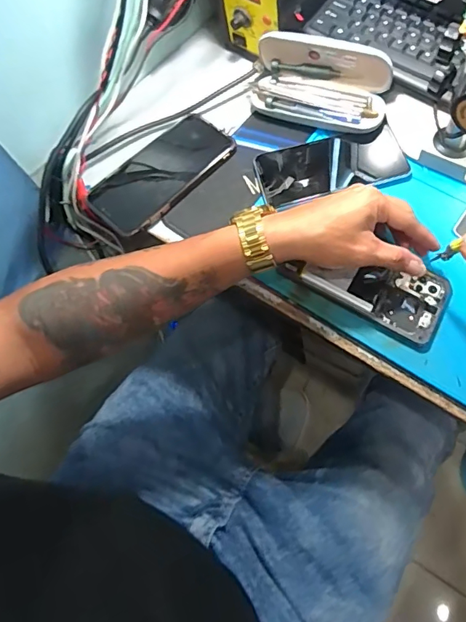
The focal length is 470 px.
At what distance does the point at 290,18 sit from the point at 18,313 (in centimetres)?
40.8

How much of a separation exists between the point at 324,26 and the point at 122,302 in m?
0.394

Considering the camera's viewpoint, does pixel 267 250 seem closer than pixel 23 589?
No

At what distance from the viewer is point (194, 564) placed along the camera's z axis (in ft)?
1.507

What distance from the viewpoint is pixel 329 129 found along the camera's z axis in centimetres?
50.9

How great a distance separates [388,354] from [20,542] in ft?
0.958

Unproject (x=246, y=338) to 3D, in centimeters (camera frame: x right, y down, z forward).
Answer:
(2.6, 3.0, 68.3)

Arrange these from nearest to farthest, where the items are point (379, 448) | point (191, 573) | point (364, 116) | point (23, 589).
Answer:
point (23, 589) < point (191, 573) < point (364, 116) < point (379, 448)

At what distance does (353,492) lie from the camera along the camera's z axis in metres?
0.548

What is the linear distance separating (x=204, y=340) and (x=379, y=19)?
1.541ft

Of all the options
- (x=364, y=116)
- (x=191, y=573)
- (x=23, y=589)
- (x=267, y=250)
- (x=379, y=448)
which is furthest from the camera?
(x=379, y=448)

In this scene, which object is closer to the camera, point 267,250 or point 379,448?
point 267,250

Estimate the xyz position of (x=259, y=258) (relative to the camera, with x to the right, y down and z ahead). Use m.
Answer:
(0.025, -0.048, 0.407)

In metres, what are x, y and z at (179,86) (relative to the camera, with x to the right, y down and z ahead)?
(-0.069, -0.293, 0.591)

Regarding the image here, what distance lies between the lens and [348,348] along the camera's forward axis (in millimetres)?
446

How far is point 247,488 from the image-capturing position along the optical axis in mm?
560

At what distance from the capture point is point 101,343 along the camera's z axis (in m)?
0.437

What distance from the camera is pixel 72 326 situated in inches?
16.64

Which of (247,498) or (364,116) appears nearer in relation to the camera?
(364,116)

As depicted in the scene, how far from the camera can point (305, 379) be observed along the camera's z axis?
115.4 centimetres

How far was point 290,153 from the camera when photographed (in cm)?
77.5

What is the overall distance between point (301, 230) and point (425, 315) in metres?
0.146

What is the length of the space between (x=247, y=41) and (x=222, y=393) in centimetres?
45.2
